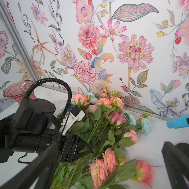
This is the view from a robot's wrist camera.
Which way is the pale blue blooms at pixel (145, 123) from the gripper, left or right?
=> Right
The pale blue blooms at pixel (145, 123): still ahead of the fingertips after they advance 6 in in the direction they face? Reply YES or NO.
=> YES
